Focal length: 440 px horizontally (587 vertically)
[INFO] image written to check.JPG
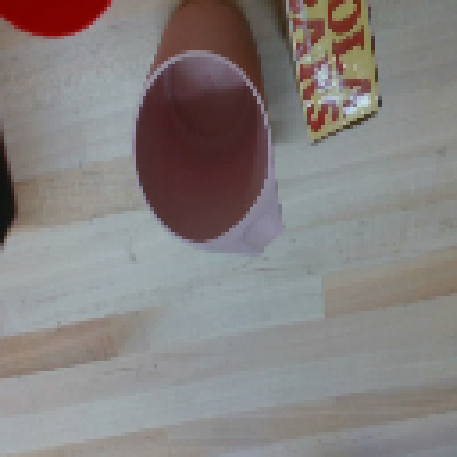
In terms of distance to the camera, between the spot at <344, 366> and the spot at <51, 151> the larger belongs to the spot at <344, 366>.
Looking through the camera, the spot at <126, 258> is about 0.350 metres away.
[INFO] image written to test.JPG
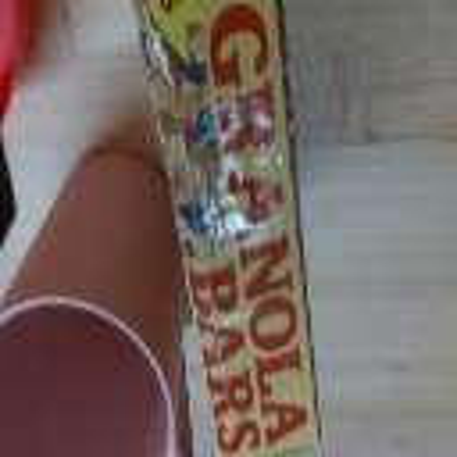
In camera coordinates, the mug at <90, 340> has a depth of 0.220 metres.
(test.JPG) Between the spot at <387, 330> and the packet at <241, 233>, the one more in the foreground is the packet at <241, 233>.
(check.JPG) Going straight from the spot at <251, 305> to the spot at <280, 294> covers 0.025 metres.
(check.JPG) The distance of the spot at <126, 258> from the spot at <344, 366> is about 0.199 metres.
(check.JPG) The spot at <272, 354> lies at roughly 0.383 metres from the camera.
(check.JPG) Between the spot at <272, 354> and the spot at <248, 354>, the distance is 0.022 metres.
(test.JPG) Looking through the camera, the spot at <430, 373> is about 0.262 metres away.
